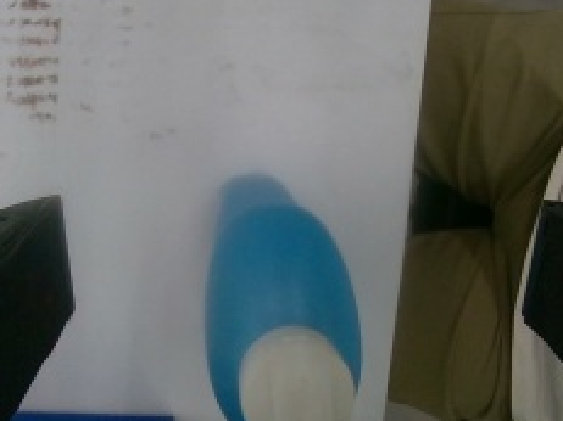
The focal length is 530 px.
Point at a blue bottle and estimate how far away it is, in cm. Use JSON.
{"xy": [283, 339], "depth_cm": 14.9}
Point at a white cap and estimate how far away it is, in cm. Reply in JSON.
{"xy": [296, 375], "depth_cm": 14.1}
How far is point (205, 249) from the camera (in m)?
0.331
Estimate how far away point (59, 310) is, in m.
0.094
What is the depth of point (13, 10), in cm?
31.1
